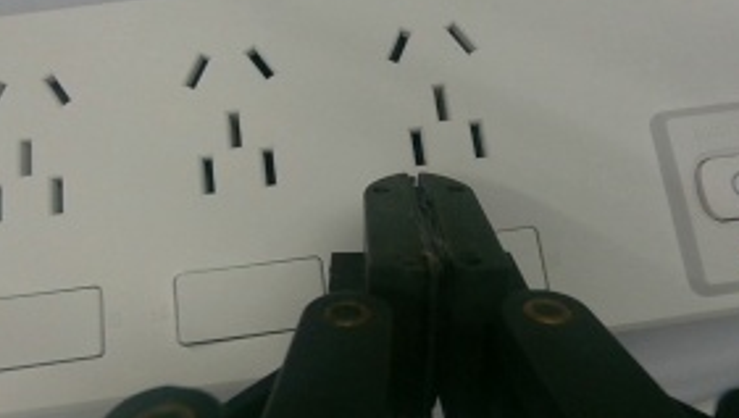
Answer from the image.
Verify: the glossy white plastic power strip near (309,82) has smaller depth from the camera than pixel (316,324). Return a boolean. False
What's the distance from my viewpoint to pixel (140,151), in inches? Roughly 4.6 in
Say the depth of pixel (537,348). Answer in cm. Roughly 6.6 cm
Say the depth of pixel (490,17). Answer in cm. Roughly 12.4 cm
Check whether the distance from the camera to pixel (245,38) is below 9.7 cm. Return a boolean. False
